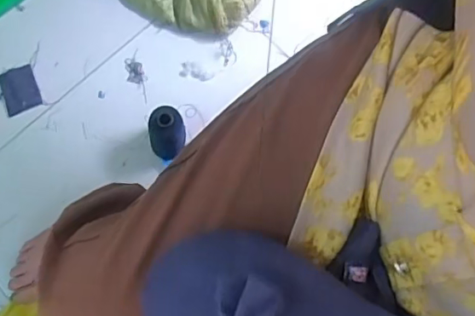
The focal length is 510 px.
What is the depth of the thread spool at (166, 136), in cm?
78.5
